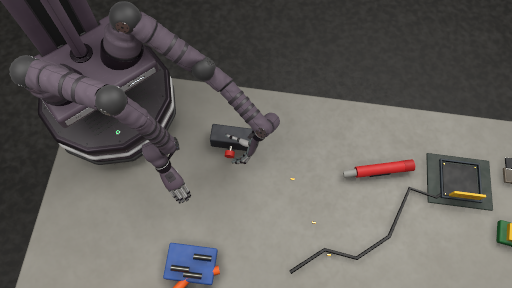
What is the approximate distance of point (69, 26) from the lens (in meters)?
1.54

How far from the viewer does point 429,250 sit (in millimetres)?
2016

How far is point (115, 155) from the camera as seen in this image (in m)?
1.94

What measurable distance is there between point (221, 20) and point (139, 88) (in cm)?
155.9

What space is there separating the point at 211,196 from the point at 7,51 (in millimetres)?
2165

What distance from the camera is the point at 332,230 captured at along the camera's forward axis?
2031 millimetres

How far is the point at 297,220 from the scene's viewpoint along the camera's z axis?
2.04 metres

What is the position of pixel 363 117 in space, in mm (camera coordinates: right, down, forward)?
(565, -139, 2253)

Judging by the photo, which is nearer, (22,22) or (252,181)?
(22,22)

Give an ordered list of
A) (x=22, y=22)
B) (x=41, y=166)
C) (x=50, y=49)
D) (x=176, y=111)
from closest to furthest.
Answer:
(x=22, y=22)
(x=50, y=49)
(x=176, y=111)
(x=41, y=166)

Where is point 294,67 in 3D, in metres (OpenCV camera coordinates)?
(0.289, -0.573, 3.213)

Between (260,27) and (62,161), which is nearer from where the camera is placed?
(62,161)

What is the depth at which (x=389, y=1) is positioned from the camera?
11.396ft

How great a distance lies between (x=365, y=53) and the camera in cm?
328.4

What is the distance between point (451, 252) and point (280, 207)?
2.721 feet

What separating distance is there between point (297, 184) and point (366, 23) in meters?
1.85

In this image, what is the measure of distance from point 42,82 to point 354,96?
7.393 feet

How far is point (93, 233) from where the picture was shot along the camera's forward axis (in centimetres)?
198.0

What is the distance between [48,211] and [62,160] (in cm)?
25.4

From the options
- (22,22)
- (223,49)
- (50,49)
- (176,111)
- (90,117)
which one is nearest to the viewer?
(22,22)

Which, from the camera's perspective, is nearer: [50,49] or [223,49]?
[50,49]

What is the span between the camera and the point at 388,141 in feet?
7.25

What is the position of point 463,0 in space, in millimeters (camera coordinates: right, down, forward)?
(1699, -1175, 3509)
